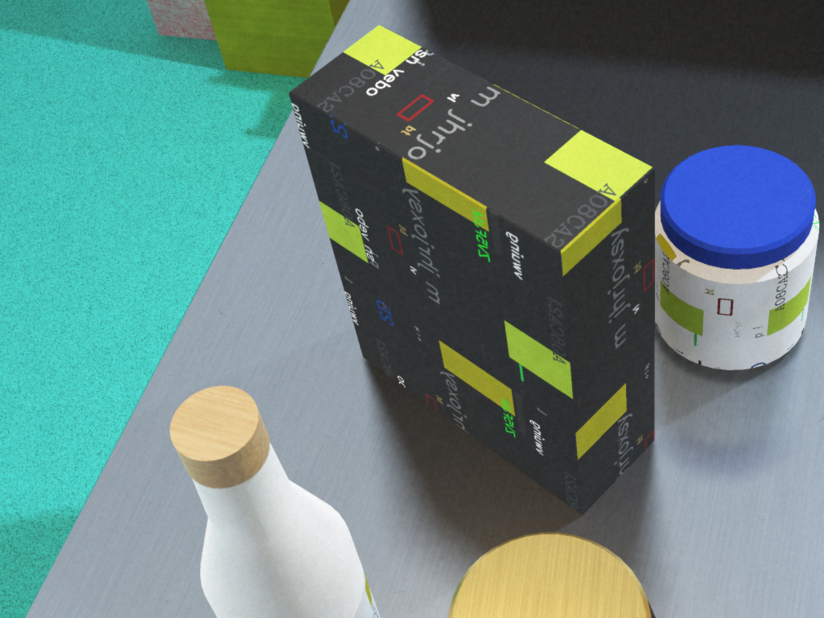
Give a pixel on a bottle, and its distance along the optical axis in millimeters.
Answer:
[263,521], 452 millimeters

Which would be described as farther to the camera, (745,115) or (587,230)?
(745,115)

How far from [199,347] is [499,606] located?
1.033ft

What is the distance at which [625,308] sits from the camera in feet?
1.856

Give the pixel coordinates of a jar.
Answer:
(734, 257)

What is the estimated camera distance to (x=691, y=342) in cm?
68.0

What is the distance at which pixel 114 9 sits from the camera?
241.1 centimetres

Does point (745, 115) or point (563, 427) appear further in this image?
point (745, 115)

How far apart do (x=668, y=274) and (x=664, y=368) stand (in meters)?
0.064

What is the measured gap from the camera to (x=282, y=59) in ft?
7.163

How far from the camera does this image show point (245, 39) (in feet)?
7.130

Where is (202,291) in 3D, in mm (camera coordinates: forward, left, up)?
(784, 127, 10)

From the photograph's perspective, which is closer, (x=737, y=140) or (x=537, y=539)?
(x=537, y=539)

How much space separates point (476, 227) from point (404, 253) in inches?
2.96

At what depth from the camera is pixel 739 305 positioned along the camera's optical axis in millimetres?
644

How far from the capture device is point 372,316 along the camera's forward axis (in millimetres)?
682

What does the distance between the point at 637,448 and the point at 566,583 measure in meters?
0.170

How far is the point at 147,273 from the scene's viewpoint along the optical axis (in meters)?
1.963

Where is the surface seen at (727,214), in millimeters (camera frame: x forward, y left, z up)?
(635, -155, 46)
